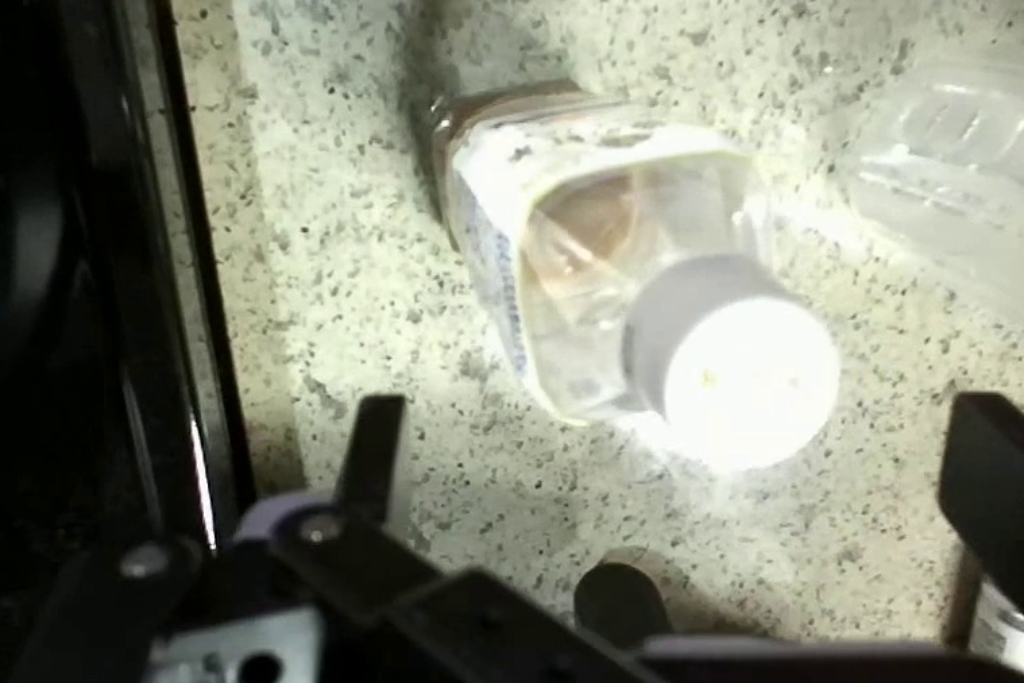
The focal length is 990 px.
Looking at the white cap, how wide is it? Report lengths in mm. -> Close to 36 mm.
